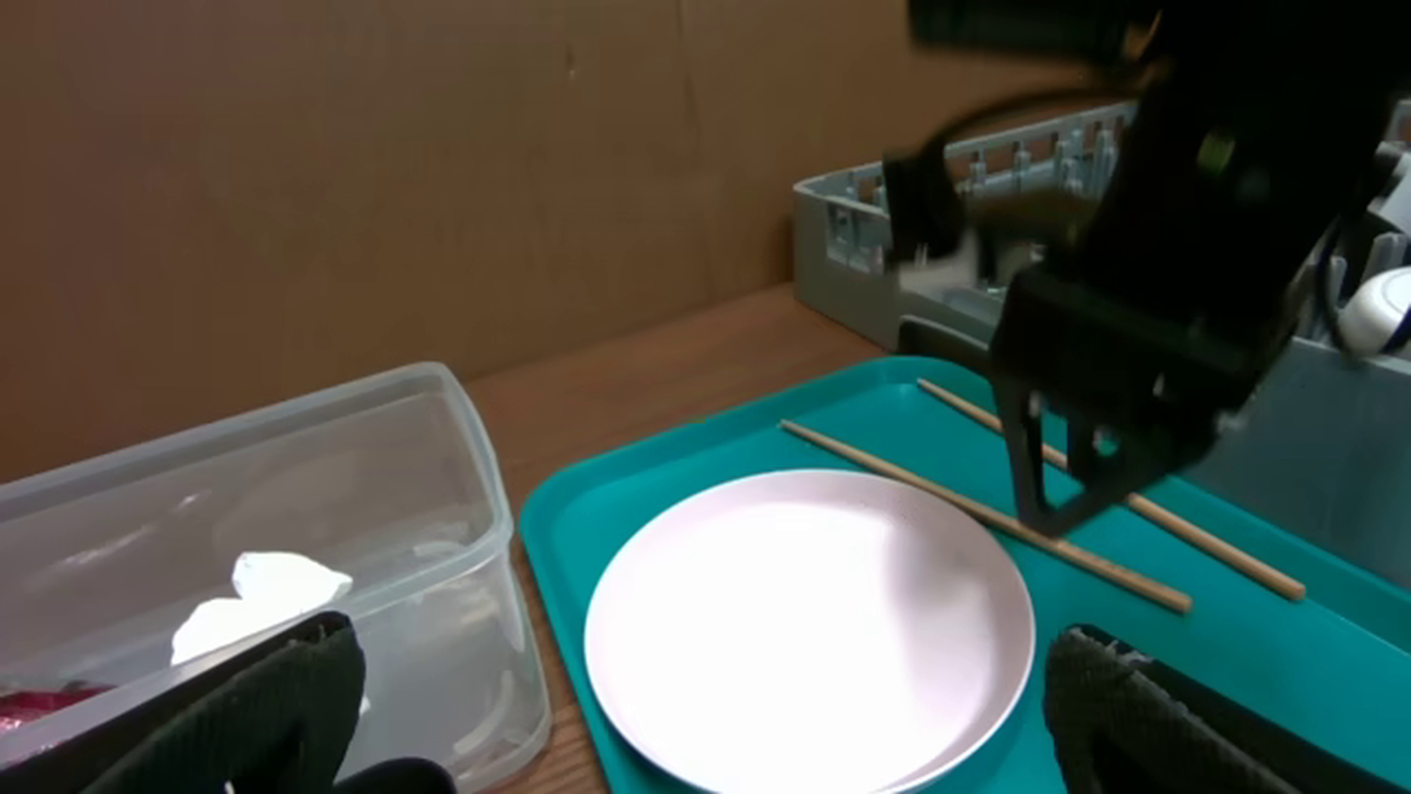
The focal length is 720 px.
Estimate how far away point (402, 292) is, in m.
0.557
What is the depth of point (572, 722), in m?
0.293
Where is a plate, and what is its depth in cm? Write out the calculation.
Position in the image: (810, 627)
Edges: (585, 631), (1035, 631)
Span in the image = 1035 - 585 = 450 px
Actual span ≈ 18.3 cm
Distance = focal length × actual span / span in the image = 720 × 18.3 / 450 = 29.3 cm
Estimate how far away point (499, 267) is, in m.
0.581
